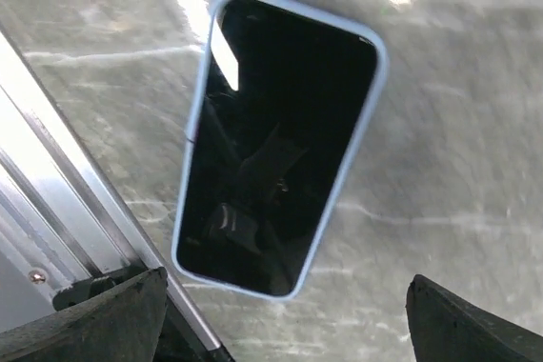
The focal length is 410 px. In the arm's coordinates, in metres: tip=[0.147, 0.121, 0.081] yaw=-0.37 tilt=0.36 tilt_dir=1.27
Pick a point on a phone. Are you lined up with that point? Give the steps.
Phone: pixel (293, 66)
Going straight down, the gripper lands at: (295, 197)
Gap right in the image ≈ 0.000 m
Gap up in the image ≈ 0.062 m
Image right, in the arm's axes = (cos(yaw), sin(yaw)) = (cos(-0.37), sin(-0.37)) = (0.932, -0.362)
Image up, in the arm's axes = (-sin(yaw), cos(yaw)) = (0.362, 0.932)
Move = gap right × image right + gap up × image up = 0.000 × (0.932, -0.362) + 0.062 × (0.362, 0.932) = (0.022, 0.058) m
Target = tip + move = (0.147, 0.121) + (0.022, 0.058) = (0.169, 0.179) m
Length of the move = √(0.022² + 0.058²) = 0.062 m
Lined up (within 0.02 m)? 0.062 ≥ 0.02, so no
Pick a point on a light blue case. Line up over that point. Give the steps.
Light blue case: pixel (367, 30)
Going straight down, the gripper lands at: (295, 197)
Gap right in the image ≈ 0.029 m
Gap up in the image ≈ 0.077 m
Image right, in the arm's axes = (cos(yaw), sin(yaw)) = (cos(-0.37), sin(-0.37)) = (0.932, -0.362)
Image up, in the arm's axes = (-sin(yaw), cos(yaw)) = (0.362, 0.932)
Move = gap right × image right + gap up × image up = 0.029 × (0.932, -0.362) + 0.077 × (0.362, 0.932) = (0.055, 0.061) m
Target = tip + move = (0.147, 0.121) + (0.055, 0.061) = (0.202, 0.182) m
Length of the move = √(0.055² + 0.061²) = 0.082 m
Lined up before moving (within 0.02 m)? 0.082 ≥ 0.02, so no
